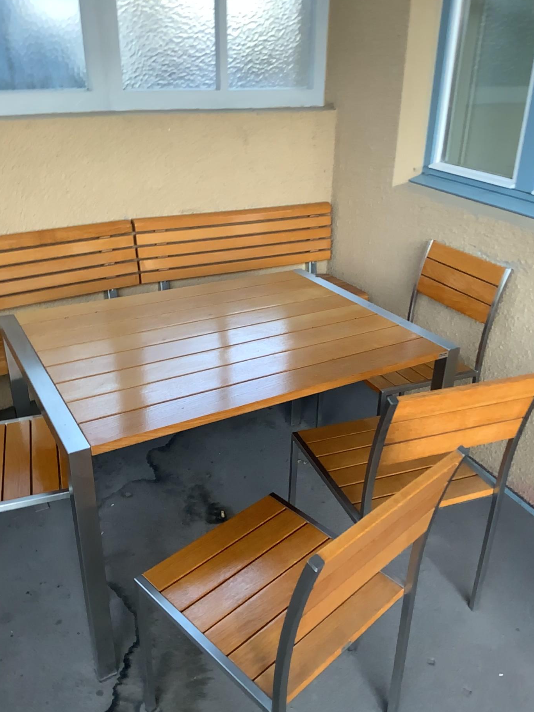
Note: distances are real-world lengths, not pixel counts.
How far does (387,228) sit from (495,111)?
32.6 inches

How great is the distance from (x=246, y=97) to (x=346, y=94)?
49cm

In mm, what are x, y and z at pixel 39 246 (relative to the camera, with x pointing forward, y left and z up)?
(2692, 989, 475)

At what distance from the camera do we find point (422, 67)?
266 centimetres

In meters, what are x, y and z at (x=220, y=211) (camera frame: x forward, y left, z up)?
(3.13, 0.23, 0.73)

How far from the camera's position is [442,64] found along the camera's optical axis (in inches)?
111

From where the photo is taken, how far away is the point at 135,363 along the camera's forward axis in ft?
5.77

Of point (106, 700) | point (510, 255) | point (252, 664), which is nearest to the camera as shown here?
point (252, 664)

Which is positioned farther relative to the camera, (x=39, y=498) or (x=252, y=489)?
(x=252, y=489)

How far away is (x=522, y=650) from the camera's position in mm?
1776

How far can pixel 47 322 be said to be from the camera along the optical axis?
6.60 feet

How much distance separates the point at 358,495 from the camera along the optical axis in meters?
1.74

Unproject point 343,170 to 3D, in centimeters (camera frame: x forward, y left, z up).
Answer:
(316, -39, 95)

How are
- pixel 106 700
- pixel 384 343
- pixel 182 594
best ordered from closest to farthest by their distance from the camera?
pixel 182 594 → pixel 106 700 → pixel 384 343

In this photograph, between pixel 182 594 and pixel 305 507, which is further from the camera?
pixel 305 507

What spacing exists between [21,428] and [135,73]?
6.00ft

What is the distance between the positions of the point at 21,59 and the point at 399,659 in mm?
2674

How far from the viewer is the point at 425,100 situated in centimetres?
273

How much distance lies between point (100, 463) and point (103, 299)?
0.69 m

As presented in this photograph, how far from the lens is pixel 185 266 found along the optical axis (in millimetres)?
3089

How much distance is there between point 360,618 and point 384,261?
200cm

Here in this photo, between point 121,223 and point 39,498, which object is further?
point 121,223

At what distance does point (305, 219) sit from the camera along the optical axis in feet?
10.9
